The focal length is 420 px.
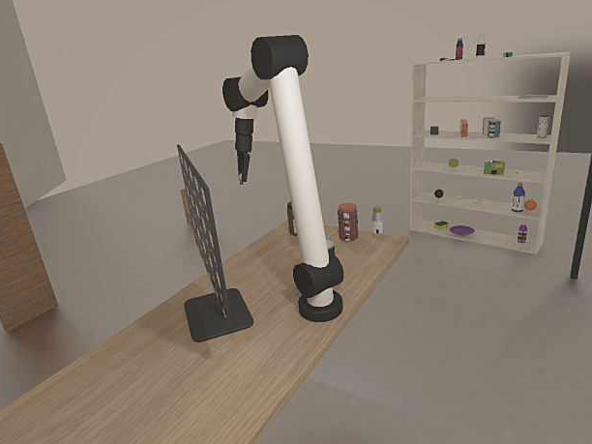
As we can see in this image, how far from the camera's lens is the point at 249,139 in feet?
4.183

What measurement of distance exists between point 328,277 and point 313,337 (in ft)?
0.517

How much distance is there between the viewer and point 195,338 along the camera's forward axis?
1.094 metres

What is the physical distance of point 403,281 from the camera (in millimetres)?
2553

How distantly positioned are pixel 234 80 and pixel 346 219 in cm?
64.2

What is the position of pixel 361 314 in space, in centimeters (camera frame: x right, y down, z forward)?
(35.6, 50.6, 226.9)

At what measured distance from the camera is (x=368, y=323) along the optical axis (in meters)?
2.193

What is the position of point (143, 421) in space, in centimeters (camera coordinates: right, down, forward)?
(-31.5, 41.2, 86.5)

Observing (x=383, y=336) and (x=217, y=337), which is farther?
(x=383, y=336)

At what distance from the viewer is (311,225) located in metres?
1.065

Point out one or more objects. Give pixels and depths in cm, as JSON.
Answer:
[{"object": "jar", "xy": [347, 222], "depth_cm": 154.5}, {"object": "bottle", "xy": [376, 222], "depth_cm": 156.9}, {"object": "monitor", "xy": [206, 306], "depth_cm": 123.1}]

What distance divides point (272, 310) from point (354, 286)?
0.870 ft

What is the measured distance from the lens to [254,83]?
1.091 m

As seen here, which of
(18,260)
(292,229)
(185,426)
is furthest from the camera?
(18,260)

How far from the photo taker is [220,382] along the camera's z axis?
3.114 ft

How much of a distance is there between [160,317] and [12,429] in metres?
0.420

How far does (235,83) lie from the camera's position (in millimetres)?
1179

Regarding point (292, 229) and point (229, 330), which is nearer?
point (229, 330)
